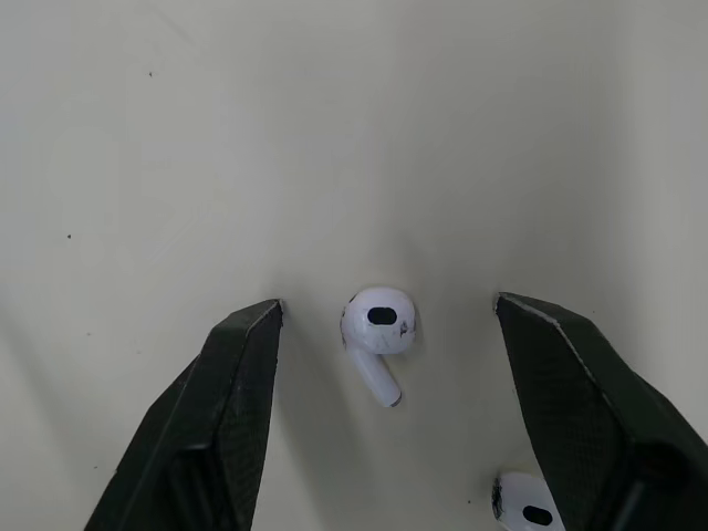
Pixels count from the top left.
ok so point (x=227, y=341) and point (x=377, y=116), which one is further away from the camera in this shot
point (x=377, y=116)
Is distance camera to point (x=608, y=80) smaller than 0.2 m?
yes
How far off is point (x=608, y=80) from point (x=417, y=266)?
0.061 m
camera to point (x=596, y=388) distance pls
0.064 m
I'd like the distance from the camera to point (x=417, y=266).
0.105 m
